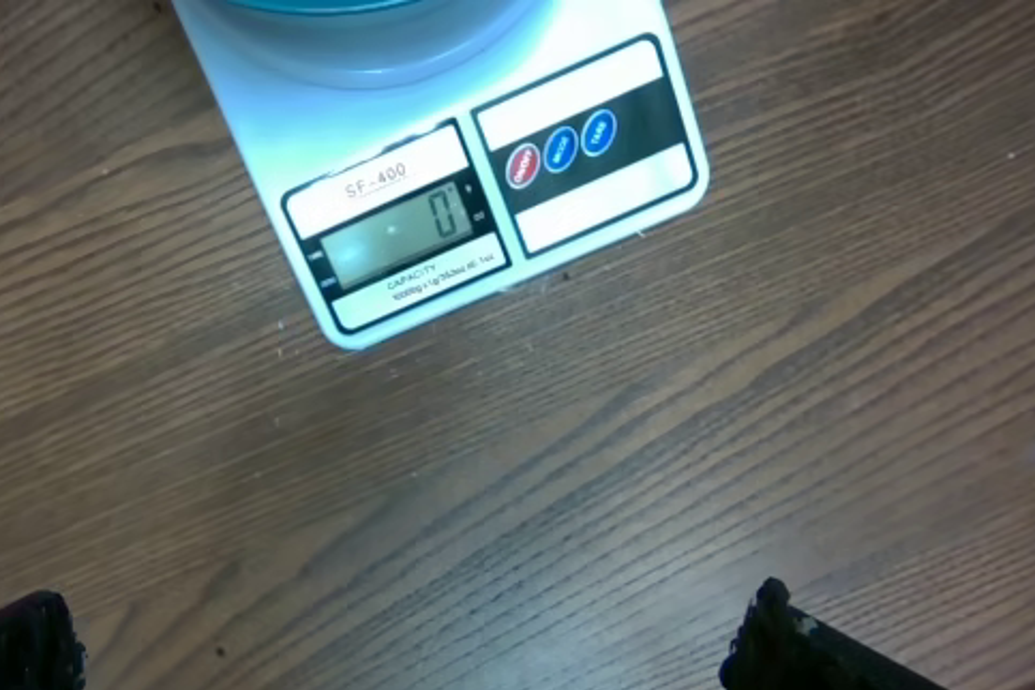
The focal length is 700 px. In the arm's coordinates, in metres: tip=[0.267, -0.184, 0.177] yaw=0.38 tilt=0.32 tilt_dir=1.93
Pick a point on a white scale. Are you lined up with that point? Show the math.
White scale: pixel (466, 131)
Going straight down, the gripper lands at: (413, 407)
Error right in the picture: about 0.018 m
Error up in the picture: about 0.102 m
Picture right, in the arm's axes = (cos(yaw), sin(yaw)) = (cos(0.38), sin(0.38)) = (0.929, 0.371)
Picture up, in the arm's axes = (-sin(yaw), cos(yaw)) = (-0.371, 0.929)
Move = error right * picture right + error up * picture up = 0.018 * (0.929, 0.371) + 0.102 * (-0.371, 0.929) = (-0.021, 0.101) m
New position = tip + move = (0.267, -0.184) + (-0.021, 0.101) = (0.246, -0.083) m
Length of the move = sqrt((-0.021)^2 + 0.101^2) = 0.103 m
Lined up (within 0.02 m)? 0.103 >= 0.02, so no
